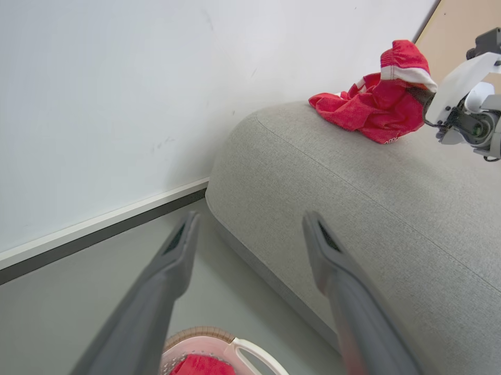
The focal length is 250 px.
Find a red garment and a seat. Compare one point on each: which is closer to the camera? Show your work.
Red garment: at (370, 110), depth ≈ 39.9 cm
Seat: at (380, 219), depth ≈ 35.2 cm
Depths: 35.2 < 39.9
Answer: seat
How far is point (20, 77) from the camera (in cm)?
28.5
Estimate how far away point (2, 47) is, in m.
0.258
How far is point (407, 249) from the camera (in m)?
0.335
